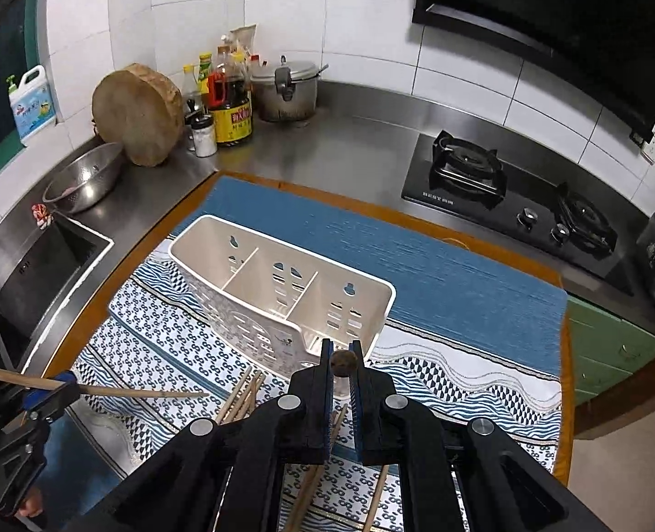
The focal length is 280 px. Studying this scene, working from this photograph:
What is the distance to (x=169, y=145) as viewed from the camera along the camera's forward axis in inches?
22.96

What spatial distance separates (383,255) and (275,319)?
0.262 metres

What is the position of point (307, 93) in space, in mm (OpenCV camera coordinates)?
(-67, -539, 758)

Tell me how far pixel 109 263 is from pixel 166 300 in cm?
20.7

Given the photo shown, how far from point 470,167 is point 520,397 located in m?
0.557

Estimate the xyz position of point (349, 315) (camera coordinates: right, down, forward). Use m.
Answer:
(0.020, 0.045, 0.254)

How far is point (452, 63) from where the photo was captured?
2.134ft

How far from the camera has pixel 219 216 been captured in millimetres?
468

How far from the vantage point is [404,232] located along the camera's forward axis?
0.436 m

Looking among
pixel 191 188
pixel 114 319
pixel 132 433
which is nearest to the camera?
pixel 132 433

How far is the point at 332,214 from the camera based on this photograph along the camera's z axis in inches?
18.27

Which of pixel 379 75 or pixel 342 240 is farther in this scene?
pixel 379 75

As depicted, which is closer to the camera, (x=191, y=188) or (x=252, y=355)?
(x=252, y=355)

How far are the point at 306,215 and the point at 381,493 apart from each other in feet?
1.353

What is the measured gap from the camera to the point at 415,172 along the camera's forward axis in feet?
2.143

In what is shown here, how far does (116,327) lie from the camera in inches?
12.63

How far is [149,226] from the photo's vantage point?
485 mm

